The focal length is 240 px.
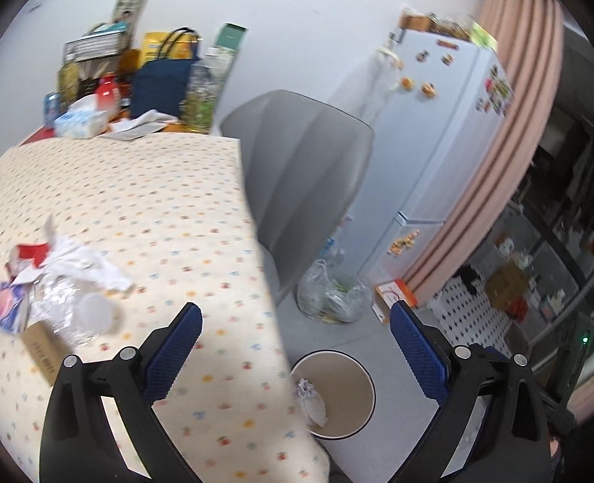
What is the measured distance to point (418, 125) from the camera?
2.650ft

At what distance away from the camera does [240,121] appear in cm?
64.2

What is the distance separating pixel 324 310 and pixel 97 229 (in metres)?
1.011

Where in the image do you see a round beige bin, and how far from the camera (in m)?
(359, 371), 0.555 m

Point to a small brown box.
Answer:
[44, 351]

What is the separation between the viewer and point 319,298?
106.1 centimetres

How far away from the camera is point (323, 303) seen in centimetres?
106.8

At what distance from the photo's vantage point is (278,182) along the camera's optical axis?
0.689m

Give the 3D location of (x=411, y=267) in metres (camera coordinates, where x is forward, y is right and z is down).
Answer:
(1.363, 0.717, 0.166)

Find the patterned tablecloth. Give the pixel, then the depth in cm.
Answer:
(148, 191), 30.5 cm

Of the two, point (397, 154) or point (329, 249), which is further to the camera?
point (329, 249)

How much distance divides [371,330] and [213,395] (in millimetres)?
1180

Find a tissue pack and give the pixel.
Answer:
[80,120]

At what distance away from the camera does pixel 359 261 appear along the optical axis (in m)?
1.193

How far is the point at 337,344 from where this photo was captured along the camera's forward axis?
105.4 cm

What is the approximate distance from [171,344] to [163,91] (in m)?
0.667

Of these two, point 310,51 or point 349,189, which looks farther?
point 310,51

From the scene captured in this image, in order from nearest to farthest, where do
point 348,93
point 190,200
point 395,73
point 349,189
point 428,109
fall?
point 190,200 → point 349,189 → point 428,109 → point 395,73 → point 348,93

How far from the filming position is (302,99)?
0.640m

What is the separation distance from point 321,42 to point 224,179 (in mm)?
890

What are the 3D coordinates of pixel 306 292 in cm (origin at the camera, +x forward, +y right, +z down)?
(108.3, 4.2, 23.7)
